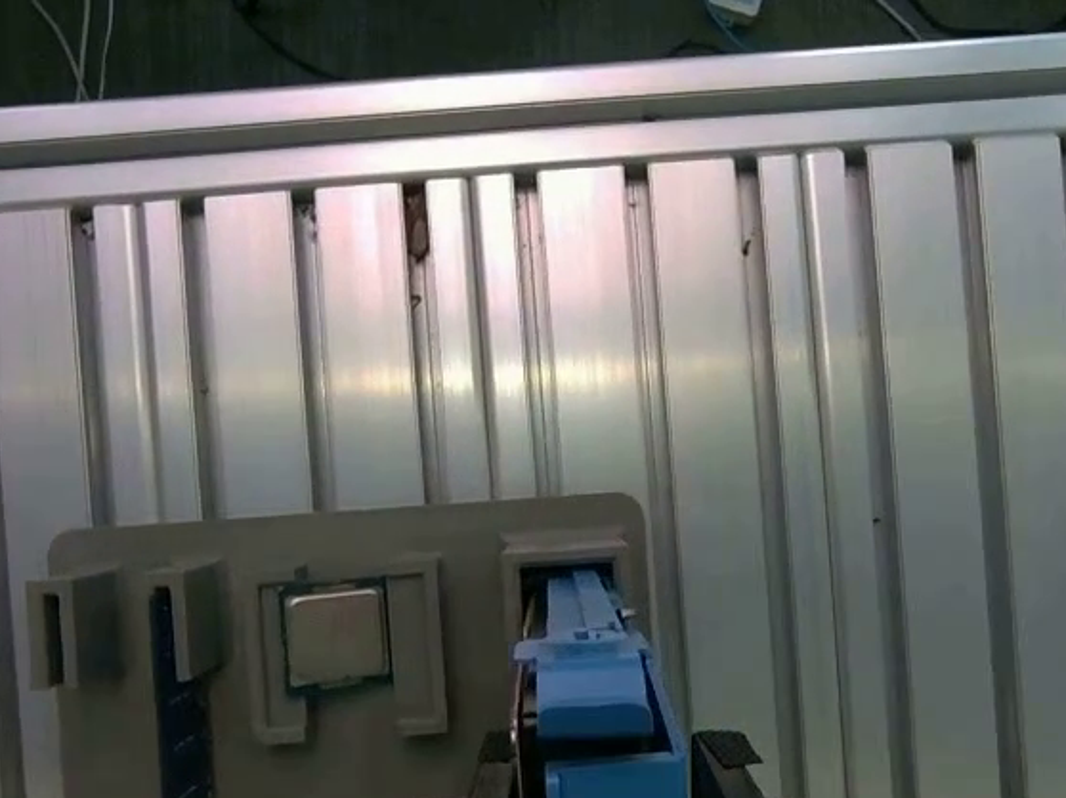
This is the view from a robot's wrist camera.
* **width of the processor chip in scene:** 32 mm.
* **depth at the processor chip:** 251 mm.
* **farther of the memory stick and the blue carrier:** The memory stick.
